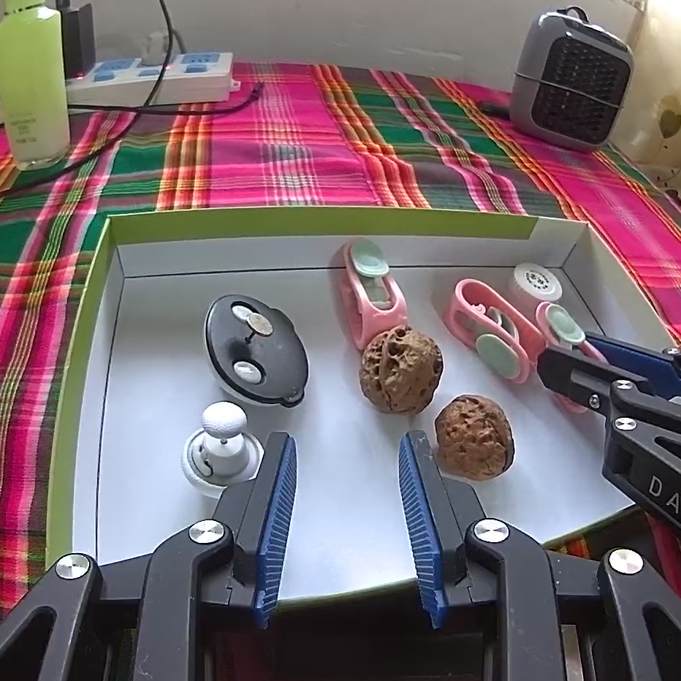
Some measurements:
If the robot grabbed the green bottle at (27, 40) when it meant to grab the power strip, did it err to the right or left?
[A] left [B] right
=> [A]
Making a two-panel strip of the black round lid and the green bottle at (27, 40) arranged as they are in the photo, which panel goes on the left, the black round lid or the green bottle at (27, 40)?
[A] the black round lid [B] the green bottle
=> [B]
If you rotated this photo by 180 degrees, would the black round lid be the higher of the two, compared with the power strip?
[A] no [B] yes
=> [B]
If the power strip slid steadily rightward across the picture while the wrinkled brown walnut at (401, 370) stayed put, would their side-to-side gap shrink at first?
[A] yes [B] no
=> [A]
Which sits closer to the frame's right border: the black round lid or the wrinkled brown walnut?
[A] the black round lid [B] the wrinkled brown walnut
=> [B]
